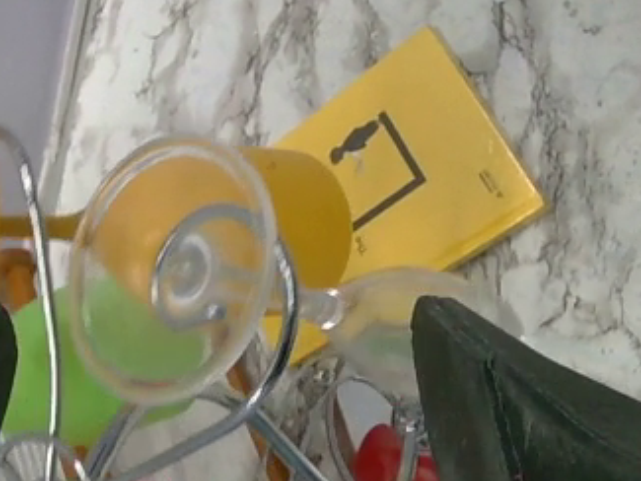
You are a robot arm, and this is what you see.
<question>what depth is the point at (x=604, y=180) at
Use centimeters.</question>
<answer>47.3 centimeters.</answer>
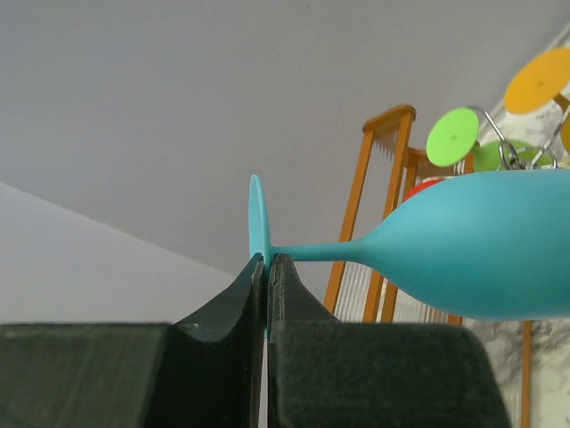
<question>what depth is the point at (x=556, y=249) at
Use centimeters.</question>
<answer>14.0 centimeters.</answer>
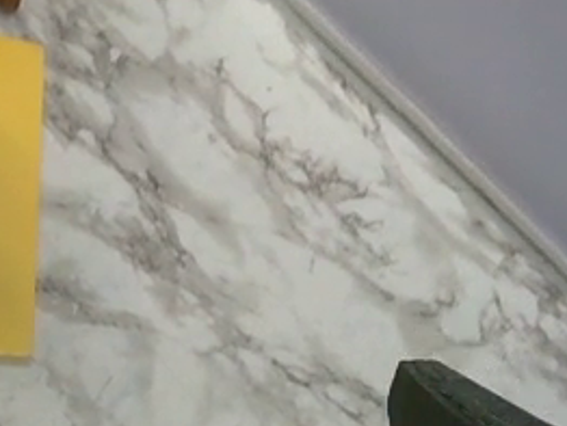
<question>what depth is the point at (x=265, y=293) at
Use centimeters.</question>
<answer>57.4 centimeters.</answer>
